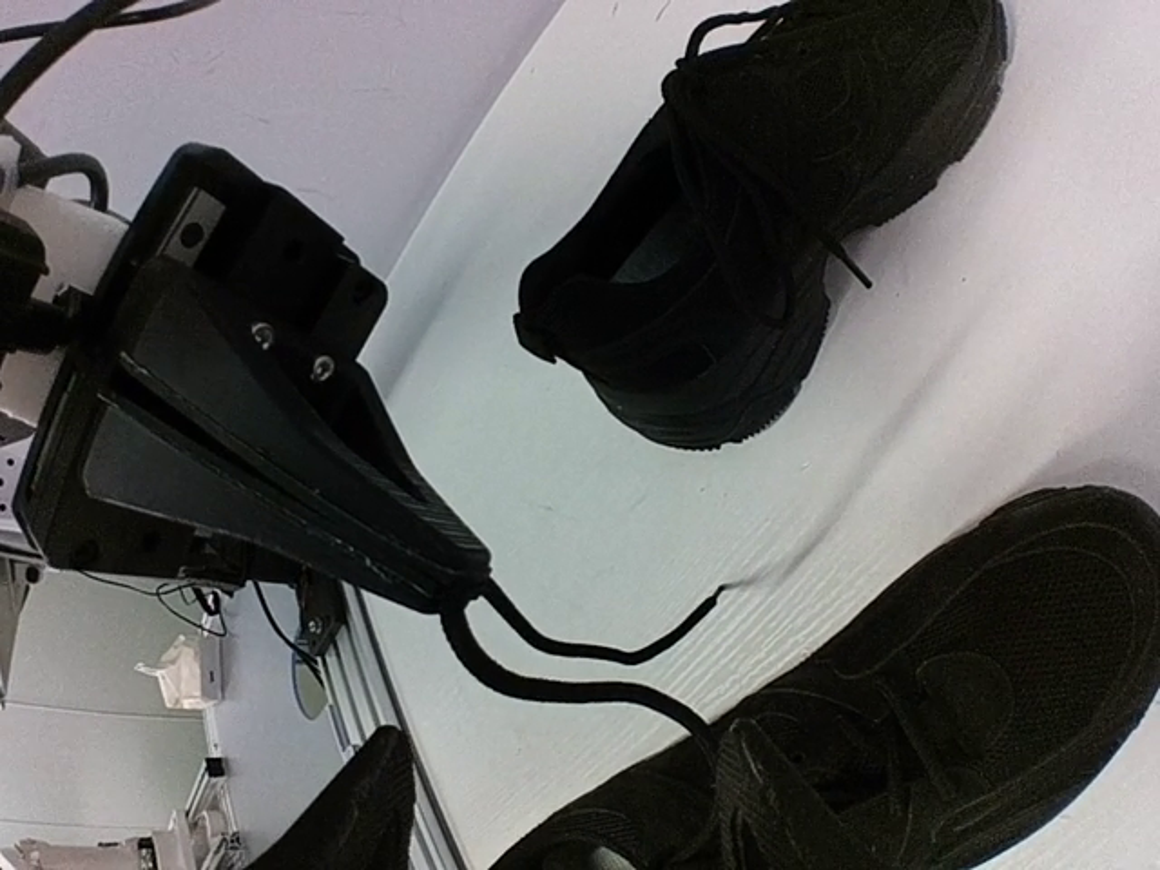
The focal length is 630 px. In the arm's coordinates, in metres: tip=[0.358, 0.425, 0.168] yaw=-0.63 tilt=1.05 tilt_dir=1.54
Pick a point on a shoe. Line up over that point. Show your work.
Shoe: at (791, 140)
Spot straight below the gripper: (808, 694)
Error right in the picture ≈ 0.027 m, after correcting for the viewing angle (in raw pixels, the point is left of the landing spot)
Error up in the picture ≈ 0.175 m
Picture right, in the arm's axes = (cos(yaw), sin(yaw)) = (cos(-0.63), sin(-0.63)) = (0.808, -0.589)
Picture up, in the arm's axes = (-sin(yaw), cos(yaw)) = (0.589, 0.808)
Move = error right × picture right + error up × picture up = 0.027 × (0.808, -0.589) + 0.175 × (0.589, 0.808) = (0.125, 0.125) m
Target = tip + move = (0.358, 0.425) + (0.125, 0.125) = (0.483, 0.550) m
Length of the move = √(0.125² + 0.125²) = 0.177 m
Lined up to begin with (within 0.02 m)? 0.177 ≥ 0.02, so no
